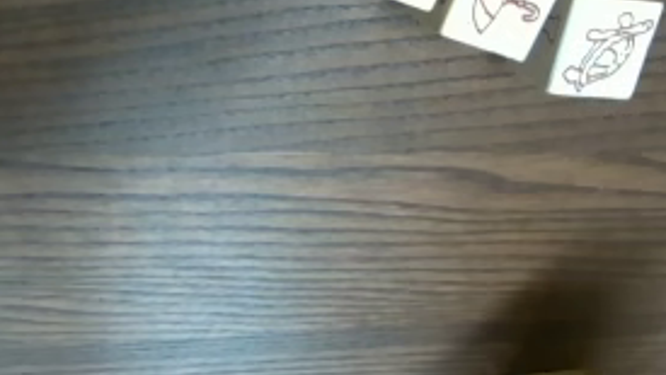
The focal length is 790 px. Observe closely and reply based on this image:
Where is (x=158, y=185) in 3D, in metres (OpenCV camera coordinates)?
(-0.056, -0.001, 0.247)

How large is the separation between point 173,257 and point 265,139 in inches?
2.03

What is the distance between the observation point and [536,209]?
29.5cm

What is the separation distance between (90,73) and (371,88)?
88mm

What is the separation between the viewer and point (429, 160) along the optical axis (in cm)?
27.2

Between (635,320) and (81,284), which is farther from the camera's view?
(635,320)

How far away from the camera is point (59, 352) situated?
266 mm

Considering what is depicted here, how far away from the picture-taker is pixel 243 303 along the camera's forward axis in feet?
0.911

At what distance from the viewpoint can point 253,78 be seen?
0.786 ft

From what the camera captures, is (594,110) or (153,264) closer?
(153,264)

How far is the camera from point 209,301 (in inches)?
10.76

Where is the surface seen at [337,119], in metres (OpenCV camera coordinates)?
(0.001, -0.022, 0.255)

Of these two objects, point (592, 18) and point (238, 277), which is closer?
point (592, 18)

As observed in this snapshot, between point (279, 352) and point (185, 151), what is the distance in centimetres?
9.1

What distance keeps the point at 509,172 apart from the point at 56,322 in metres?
0.165

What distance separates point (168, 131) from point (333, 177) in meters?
0.058

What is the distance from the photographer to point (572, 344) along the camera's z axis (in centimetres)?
33.3

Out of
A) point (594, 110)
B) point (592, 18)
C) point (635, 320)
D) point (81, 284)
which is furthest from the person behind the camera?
point (635, 320)

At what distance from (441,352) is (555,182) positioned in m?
0.080

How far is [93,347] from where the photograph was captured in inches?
10.58

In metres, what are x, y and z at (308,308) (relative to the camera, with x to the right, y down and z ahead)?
(-0.010, 0.044, 0.287)

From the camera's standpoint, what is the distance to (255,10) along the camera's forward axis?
0.755ft

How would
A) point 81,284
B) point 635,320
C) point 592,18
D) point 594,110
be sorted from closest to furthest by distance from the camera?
1. point 592,18
2. point 81,284
3. point 594,110
4. point 635,320
